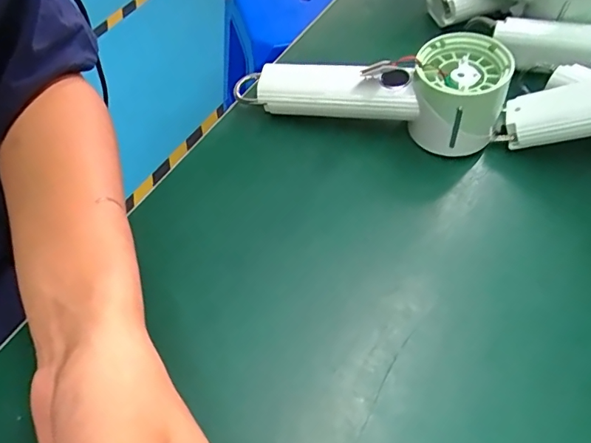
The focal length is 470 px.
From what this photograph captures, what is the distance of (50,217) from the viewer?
25.7cm

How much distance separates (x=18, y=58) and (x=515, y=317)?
35.0 centimetres

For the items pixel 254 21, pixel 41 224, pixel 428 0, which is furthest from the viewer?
pixel 254 21

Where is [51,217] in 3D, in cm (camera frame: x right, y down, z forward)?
(-13.3, -0.2, 25.8)

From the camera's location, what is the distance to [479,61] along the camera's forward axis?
325 mm

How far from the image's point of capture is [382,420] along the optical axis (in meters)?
0.258

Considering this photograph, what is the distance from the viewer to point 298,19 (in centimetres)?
89.4

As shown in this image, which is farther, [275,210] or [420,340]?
[275,210]

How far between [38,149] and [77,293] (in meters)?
0.128

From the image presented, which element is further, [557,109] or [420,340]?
[557,109]

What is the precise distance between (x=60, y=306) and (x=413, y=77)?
26.5cm

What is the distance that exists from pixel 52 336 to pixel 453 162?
11.10 inches

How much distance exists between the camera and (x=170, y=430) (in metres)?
0.196

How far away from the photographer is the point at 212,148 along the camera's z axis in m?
0.360

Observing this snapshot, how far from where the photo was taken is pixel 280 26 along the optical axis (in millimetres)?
884

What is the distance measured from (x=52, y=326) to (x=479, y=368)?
0.237 m

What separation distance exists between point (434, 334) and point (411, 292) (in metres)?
0.029

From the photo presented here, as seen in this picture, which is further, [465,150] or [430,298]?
[465,150]

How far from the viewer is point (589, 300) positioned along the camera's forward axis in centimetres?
29.0

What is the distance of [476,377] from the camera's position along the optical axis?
28.2cm

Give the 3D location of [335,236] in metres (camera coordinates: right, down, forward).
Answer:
(0.028, 0.011, 0.329)

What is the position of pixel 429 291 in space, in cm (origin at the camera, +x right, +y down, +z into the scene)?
(8.4, 4.4, 29.5)

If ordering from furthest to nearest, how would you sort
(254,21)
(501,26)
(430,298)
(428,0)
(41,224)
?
(254,21)
(428,0)
(501,26)
(430,298)
(41,224)
